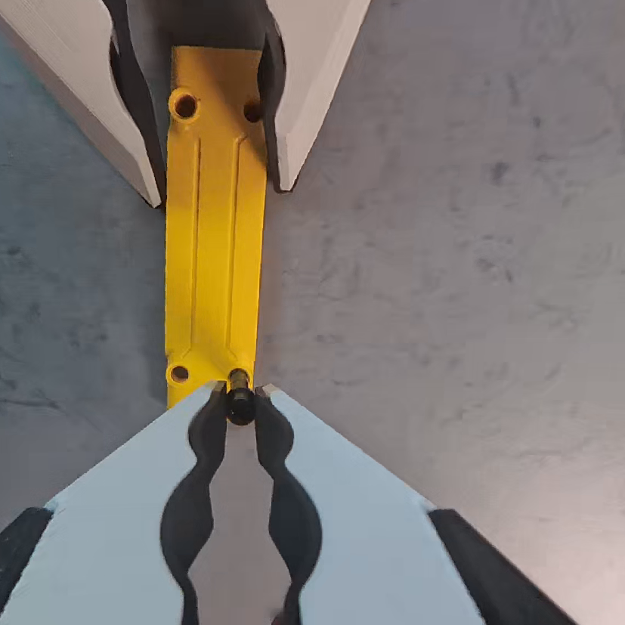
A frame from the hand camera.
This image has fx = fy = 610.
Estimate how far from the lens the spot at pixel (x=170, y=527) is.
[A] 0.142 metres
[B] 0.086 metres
[B] 0.086 metres

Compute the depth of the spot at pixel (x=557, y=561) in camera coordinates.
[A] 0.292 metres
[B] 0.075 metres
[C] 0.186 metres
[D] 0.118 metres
[C] 0.186 metres

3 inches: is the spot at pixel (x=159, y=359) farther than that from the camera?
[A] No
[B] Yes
[B] Yes

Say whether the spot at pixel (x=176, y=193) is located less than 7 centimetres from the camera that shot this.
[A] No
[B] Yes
[A] No

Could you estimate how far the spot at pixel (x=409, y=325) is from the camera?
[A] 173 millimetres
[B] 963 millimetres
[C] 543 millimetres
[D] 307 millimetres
[A] 173 millimetres

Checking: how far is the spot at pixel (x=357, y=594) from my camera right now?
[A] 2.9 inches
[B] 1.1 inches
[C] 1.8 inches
[A] 2.9 inches

